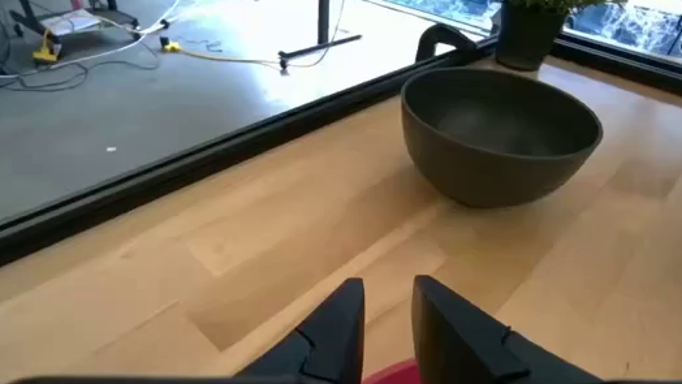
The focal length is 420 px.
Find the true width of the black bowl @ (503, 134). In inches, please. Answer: 5.6 in
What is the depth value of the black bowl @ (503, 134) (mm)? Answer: 388 mm
